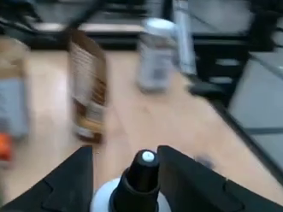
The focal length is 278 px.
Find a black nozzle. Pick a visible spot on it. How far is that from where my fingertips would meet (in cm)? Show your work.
Where the fingertips would meet: at (127, 160), depth: about 11.0 cm
Black nozzle: at (135, 199), depth: about 7.5 cm
Forward = object depth - fingertip depth = 7.5 - 11.0 = -3.5 cm
Right of the fingertips: about -0.1 cm
Down from the fingertips: about 0.5 cm
Straight-line distance = sqrt(forward^2 + right^2 + down^2) = sqrt((-3.5)^2 + (-0.1)^2 + 0.5^2) = 3.5 cm
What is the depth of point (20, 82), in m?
0.28
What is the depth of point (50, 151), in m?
0.32
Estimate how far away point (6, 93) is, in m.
0.28
